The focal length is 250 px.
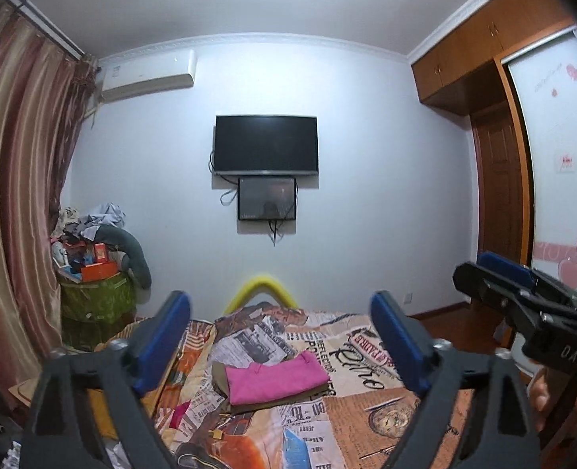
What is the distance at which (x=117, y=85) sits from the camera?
4.341 feet

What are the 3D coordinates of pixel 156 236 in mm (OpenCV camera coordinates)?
(-966, 20, 1613)

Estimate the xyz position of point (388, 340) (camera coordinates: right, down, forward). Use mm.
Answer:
(58, 61, 123)

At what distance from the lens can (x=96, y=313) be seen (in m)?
1.14

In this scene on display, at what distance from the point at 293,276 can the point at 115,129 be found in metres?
1.88

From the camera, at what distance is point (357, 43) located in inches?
64.45

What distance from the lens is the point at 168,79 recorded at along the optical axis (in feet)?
4.69

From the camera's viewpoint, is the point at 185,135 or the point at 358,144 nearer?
the point at 185,135

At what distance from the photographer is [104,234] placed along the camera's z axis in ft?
4.38

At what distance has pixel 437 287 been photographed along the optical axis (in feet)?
6.56

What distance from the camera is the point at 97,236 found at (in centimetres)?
130.2

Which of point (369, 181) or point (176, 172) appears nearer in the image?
point (176, 172)

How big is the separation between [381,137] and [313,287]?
52.01 inches

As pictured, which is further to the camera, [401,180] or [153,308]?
[401,180]

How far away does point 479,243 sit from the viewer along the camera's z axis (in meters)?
1.91

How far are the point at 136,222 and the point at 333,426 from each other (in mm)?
1779

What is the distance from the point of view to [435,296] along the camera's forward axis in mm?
2010

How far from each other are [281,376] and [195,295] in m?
1.29

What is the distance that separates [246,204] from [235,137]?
48.0 cm

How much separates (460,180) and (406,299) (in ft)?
4.22

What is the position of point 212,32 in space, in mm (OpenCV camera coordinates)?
(-618, -1680, 1435)
